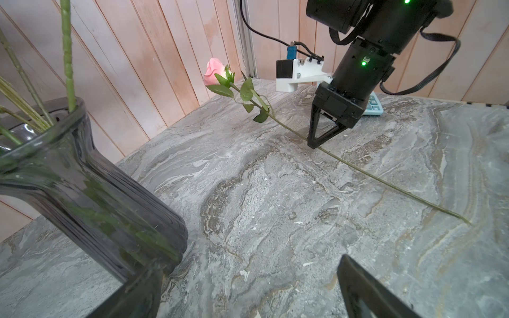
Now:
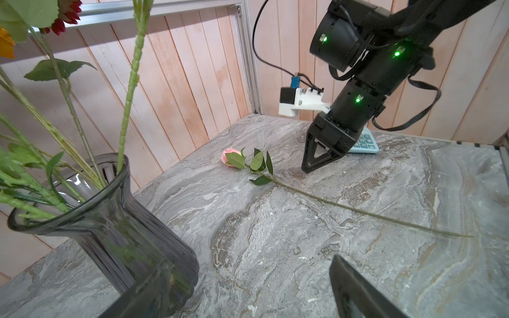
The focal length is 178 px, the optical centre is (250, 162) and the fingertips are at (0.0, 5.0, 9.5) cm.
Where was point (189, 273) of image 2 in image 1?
[177, 241]
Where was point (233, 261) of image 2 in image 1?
[224, 228]
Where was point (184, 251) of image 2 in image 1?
[172, 219]
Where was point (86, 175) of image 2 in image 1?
[35, 125]
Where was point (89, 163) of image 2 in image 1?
[38, 110]
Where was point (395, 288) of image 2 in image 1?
[396, 250]
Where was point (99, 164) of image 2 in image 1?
[51, 113]
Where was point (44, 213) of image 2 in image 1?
out of view
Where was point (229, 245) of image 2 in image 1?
[220, 211]
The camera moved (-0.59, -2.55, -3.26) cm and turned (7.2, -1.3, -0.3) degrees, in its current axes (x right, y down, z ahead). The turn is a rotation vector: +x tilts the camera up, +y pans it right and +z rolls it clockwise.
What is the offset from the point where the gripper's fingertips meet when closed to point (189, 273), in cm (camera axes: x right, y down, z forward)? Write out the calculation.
Match in image 1: (177, 241)
Lens distortion: small
Corrected for the turn = (177, 241) rotated by (-7.2, 1.3, 0.3) degrees = (176, 268)
Disparity in x = 176 - 189 = -13 px
Pixels from centre = 176 - 250 = -74 px
Depth = (focal length * move right - pixels from centre * move ahead) / disparity = (178 * (-0.59) - (-74) * (-3.26)) / (-13) = (-105.02 - 241.24) / (-13) = -346.26 / (-13) = 26.6 cm
Right of the camera ≈ -9.0 cm
Down from the camera ≈ 15.6 cm
Offset = (right, down, depth) - fingertips = (-9.0, 15.6, 26.6) - (0.0, 5.0, 9.5) = (-9.0, 10.6, 17.1) cm
Is that point where the fingertips would close? no
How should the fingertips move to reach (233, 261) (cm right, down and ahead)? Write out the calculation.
Match in image 1: (224, 228)
Lens distortion: small
Corrected for the turn = (224, 228) rotated by (-7.2, 1.3, 0.3) degrees = (226, 254)
Disparity in x = 226 - 233 = -7 px, too small to triangulate
Depth by eye ≈ 30.5 cm
Right of the camera ≈ -2.8 cm
Down from the camera ≈ 15.9 cm
Offset = (right, down, depth) - fingertips = (-2.8, 15.9, 30.5) - (0.0, 5.0, 9.5) = (-2.8, 10.9, 21.0) cm
Is that point where the fingertips would close? no
